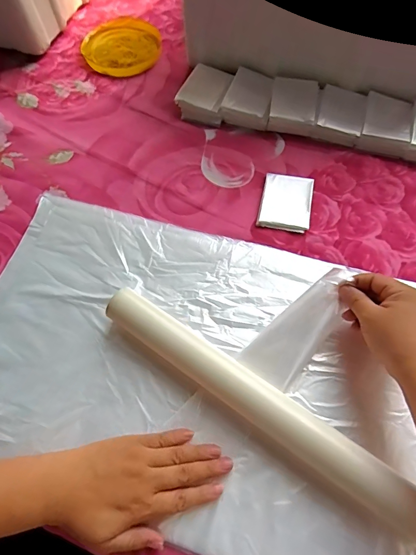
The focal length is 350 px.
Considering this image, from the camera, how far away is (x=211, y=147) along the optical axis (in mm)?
510

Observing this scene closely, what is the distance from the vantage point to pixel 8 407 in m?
0.363

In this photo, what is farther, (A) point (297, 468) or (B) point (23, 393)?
(B) point (23, 393)

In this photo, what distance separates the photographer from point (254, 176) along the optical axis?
0.484 metres

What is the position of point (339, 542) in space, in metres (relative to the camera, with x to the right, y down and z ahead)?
(0.113, 0.227, 0.303)

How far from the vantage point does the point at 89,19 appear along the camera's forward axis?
64.3 centimetres

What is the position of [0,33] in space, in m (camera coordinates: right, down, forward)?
(-0.396, -0.466, 0.674)

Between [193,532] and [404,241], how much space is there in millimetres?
389

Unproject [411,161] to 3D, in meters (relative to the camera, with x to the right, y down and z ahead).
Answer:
(0.278, -0.159, 0.483)

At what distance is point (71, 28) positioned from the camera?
623 mm

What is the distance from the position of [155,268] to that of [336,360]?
228 mm

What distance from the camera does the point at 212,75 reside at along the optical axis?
533mm

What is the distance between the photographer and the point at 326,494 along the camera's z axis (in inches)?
12.65

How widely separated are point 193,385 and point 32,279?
23.2cm

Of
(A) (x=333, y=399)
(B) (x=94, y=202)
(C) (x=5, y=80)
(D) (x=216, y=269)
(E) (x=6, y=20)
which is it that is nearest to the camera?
(A) (x=333, y=399)

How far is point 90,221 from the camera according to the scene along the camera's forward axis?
452 millimetres

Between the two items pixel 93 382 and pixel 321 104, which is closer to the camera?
pixel 93 382

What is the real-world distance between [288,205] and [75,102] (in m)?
0.375

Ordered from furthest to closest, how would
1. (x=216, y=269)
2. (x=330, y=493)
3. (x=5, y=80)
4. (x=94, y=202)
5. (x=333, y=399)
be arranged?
(x=5, y=80), (x=94, y=202), (x=216, y=269), (x=333, y=399), (x=330, y=493)

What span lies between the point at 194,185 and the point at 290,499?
37.9cm

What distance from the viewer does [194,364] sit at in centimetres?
34.8

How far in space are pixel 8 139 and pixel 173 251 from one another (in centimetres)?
32.2

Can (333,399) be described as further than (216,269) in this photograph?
No
